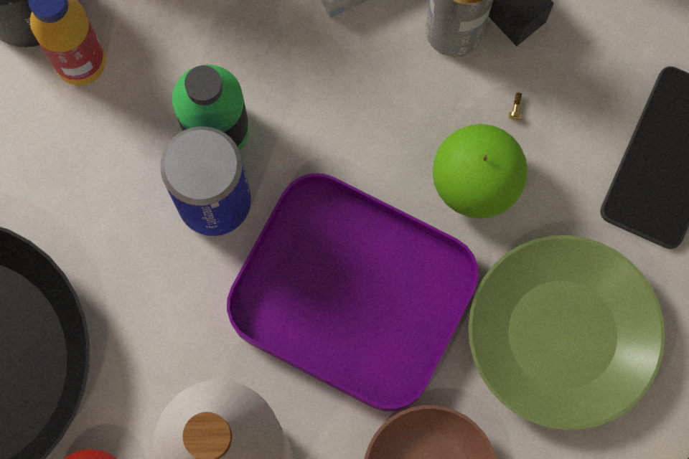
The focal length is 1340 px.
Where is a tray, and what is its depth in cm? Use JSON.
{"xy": [352, 291], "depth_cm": 117.1}
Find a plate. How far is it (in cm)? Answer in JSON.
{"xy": [566, 332], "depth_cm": 116.3}
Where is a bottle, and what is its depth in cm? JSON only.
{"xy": [212, 102], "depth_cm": 109.1}
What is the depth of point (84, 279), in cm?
117.6
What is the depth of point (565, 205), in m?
1.193
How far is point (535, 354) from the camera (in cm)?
115.9
